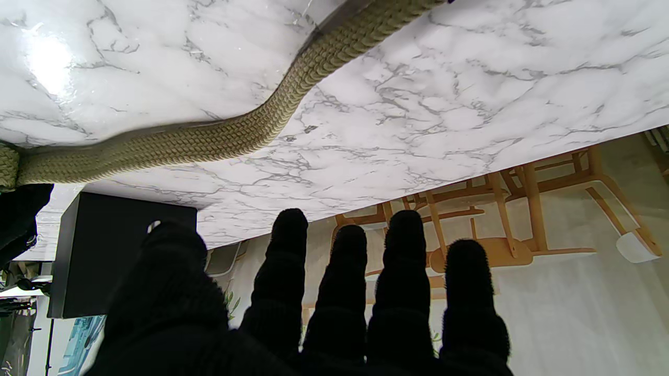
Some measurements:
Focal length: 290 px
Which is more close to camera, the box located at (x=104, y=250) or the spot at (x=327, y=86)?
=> the spot at (x=327, y=86)
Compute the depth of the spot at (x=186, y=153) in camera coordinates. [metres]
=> about 0.244 m
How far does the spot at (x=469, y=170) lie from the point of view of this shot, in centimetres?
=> about 39.2 cm
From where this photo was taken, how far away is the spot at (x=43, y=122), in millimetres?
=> about 211 mm
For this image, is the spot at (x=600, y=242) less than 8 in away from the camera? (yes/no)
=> no
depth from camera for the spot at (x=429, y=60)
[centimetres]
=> about 18.8 cm
